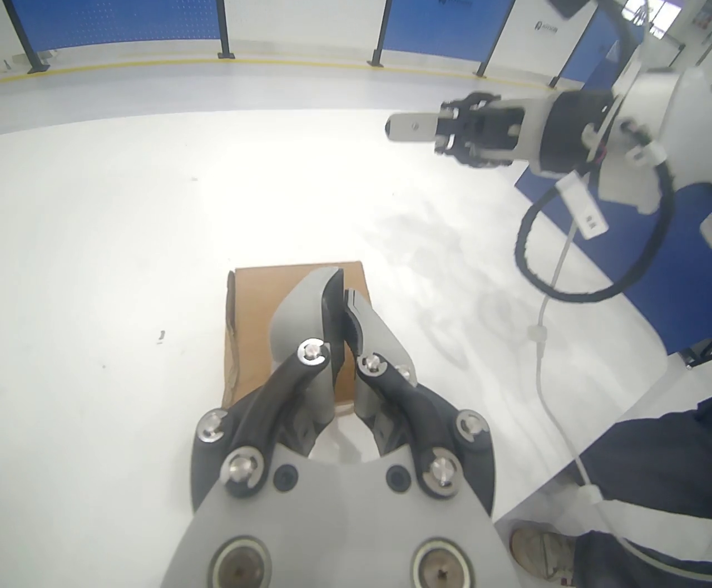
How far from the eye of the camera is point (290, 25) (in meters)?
2.226

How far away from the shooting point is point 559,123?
0.155m

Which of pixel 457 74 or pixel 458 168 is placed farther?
pixel 457 74

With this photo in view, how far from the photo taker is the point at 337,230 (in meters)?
0.309

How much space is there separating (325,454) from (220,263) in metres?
0.192

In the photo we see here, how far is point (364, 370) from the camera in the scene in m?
0.085

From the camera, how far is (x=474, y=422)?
7.4 centimetres

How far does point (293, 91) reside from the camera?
2.069m

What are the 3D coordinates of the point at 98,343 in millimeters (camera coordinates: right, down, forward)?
(-193, 39, 198)

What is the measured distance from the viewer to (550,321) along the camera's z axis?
0.282m

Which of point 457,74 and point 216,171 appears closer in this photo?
point 216,171

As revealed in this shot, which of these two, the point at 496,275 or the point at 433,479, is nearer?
the point at 433,479

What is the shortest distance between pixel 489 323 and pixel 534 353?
0.165 ft

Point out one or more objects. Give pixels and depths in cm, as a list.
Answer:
- white lead [556,268]: 32.1 cm

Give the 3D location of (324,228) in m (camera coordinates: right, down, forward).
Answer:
(-0.025, -0.075, 0.308)

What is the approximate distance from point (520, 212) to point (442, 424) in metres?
0.430

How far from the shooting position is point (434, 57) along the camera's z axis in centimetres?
278.7

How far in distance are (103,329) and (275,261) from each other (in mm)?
153
